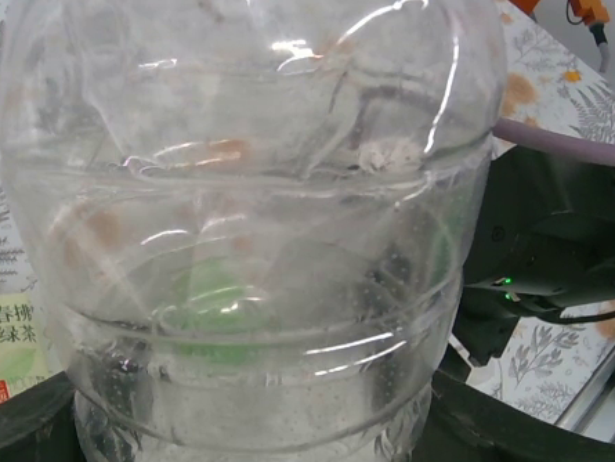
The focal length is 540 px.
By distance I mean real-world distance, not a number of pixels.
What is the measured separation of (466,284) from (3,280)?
348mm

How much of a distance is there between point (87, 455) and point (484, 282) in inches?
7.73

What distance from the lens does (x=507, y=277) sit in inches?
9.75

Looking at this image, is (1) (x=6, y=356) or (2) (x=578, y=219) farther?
(1) (x=6, y=356)

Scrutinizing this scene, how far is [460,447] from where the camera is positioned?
0.08m

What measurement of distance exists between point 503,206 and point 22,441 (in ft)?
0.71

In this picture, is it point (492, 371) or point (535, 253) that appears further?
point (492, 371)

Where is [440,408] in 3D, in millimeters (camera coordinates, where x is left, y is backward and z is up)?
(-22, -92, -30)

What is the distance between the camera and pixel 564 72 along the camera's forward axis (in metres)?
0.71

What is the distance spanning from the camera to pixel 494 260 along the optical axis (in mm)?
244

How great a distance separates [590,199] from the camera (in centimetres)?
22.9

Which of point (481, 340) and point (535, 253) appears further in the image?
point (481, 340)

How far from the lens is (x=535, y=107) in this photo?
66.4 centimetres

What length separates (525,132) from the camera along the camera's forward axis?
21.4 centimetres

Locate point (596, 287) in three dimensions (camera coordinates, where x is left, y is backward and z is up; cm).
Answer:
(-13.3, -26.3, -2.7)

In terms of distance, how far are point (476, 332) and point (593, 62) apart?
0.60 meters

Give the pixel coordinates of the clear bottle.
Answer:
(259, 216)

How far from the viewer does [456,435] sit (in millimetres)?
81
